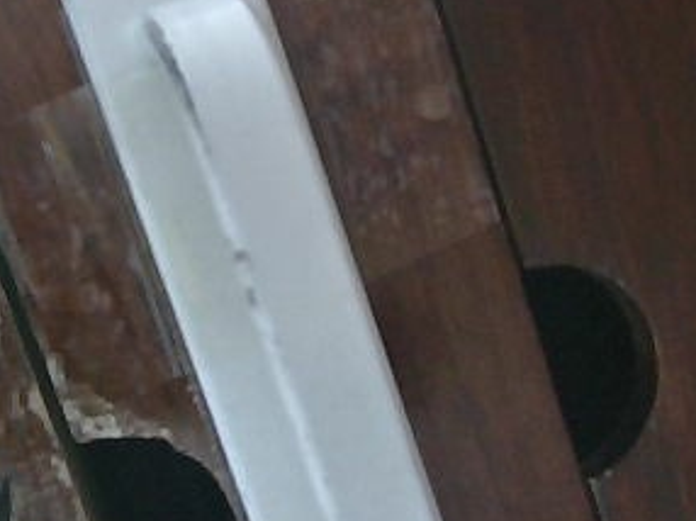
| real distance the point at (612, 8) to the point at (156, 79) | 0.080 meters |
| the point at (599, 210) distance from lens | 0.198 meters |
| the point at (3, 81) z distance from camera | 0.168 meters |
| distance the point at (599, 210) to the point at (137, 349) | 0.082 meters |
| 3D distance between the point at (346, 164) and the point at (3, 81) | 0.055 meters |
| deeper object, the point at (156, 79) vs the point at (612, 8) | the point at (612, 8) |
